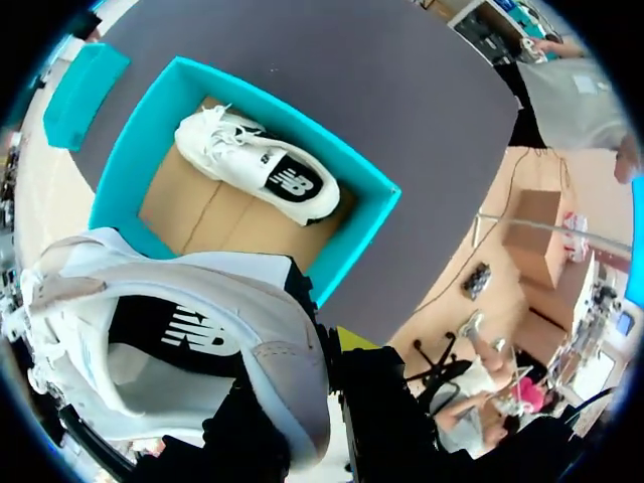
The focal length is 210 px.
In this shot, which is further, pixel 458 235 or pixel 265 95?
pixel 458 235

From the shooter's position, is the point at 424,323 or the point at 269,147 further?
the point at 424,323

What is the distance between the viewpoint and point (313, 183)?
0.29 m

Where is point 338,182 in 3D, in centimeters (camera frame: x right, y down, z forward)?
(3.1, -10.7, 34.4)

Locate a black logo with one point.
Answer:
[172,343]

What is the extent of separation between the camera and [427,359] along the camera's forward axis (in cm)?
125.8

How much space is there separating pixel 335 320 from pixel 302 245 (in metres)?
0.16

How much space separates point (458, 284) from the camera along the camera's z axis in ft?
4.16

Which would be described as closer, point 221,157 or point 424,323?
point 221,157

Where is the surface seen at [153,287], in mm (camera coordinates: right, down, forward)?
(-76, 19, 74)

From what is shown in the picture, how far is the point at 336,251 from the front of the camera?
28.8 cm

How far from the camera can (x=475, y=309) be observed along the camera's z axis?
1.34 m

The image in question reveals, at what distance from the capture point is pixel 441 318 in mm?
1311

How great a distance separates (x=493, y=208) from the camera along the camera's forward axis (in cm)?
117.1

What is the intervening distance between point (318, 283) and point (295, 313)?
0.18 meters

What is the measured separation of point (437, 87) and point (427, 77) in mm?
30

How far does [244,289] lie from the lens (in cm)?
8.5

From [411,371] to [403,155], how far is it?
168.3cm
